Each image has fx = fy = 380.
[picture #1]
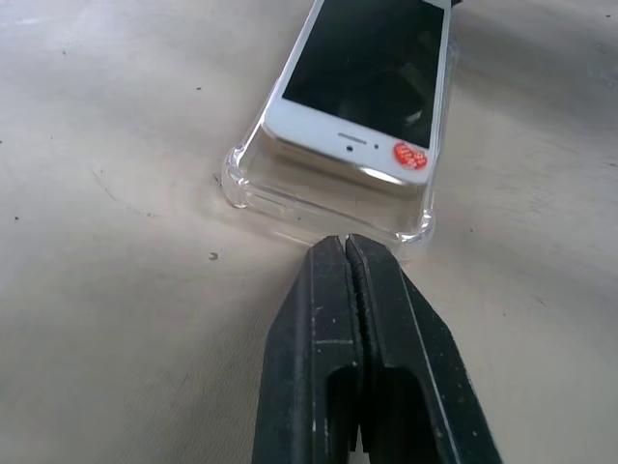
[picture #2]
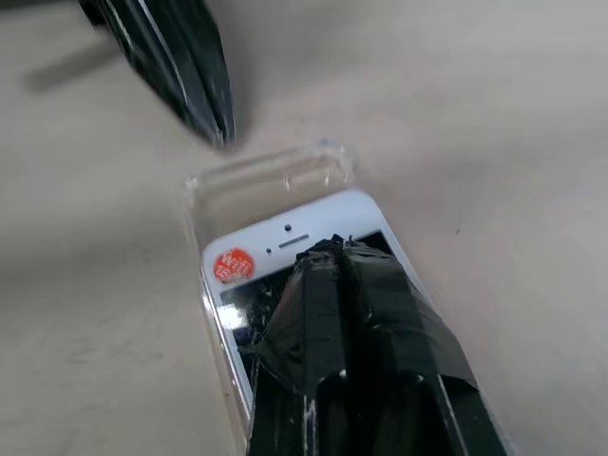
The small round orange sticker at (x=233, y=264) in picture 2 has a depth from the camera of 11.4cm.
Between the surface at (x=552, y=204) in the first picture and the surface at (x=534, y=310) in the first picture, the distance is 4.4cm.
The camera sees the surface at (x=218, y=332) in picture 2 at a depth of 10.9cm.
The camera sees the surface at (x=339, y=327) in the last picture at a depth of 6.1cm.
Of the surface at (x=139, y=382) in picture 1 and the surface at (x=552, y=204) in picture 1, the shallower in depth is the surface at (x=139, y=382) in picture 1.
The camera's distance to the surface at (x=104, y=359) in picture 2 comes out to 10.8cm.
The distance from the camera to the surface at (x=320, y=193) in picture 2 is 13.4cm.
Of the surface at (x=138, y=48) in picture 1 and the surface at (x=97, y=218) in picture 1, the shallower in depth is the surface at (x=97, y=218) in picture 1.
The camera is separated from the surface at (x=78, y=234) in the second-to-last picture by 9.5cm.
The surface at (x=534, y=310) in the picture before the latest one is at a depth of 10.7cm.
